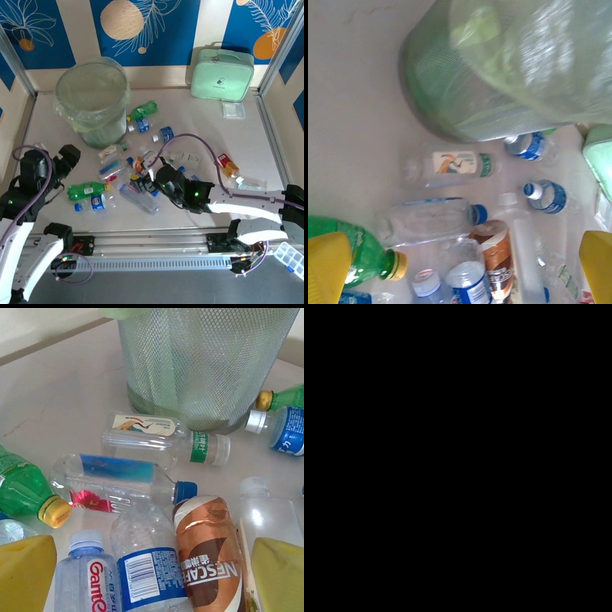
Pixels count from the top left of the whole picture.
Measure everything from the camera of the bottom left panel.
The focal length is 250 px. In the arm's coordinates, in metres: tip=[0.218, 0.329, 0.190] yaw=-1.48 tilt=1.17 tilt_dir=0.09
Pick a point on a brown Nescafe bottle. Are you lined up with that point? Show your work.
Brown Nescafe bottle: at (210, 561)
Where the gripper would land if lowered vertically: (151, 609)
Gap right in the picture ≈ 0.049 m
Gap up in the picture ≈ 0.035 m
Picture right, in the arm's axes = (cos(yaw), sin(yaw)) = (cos(-1.48), sin(-1.48)) = (0.091, -0.996)
Picture up, in the arm's axes = (-sin(yaw), cos(yaw)) = (0.996, 0.091)
Move = gap right · picture right + gap up · picture up = 0.049 · (0.091, -0.996) + 0.035 · (0.996, 0.091) = (0.039, -0.046) m
Target = tip + move = (0.218, 0.329) + (0.039, -0.046) = (0.257, 0.283) m
Length of the move = √(0.039² + (-0.046)²) = 0.060 m
Lined up (within 0.02 m)? 0.060 ≥ 0.02, so no
